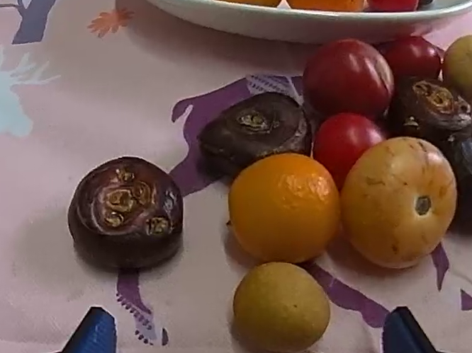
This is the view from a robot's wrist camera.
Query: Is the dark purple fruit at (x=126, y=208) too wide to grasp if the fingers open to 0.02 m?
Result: yes
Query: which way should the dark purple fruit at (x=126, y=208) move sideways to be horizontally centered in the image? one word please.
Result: right
